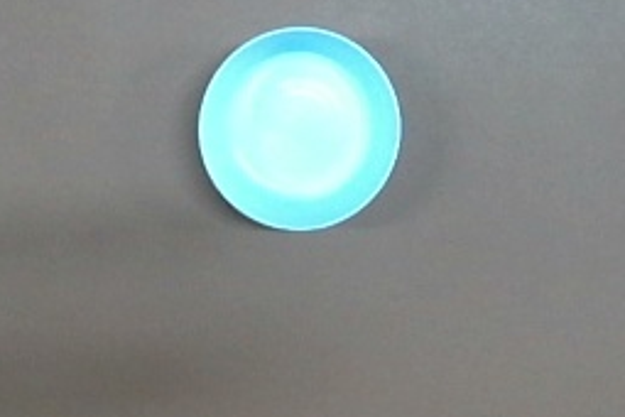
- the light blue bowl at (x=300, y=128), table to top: 0.023 m
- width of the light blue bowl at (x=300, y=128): 0.119 m
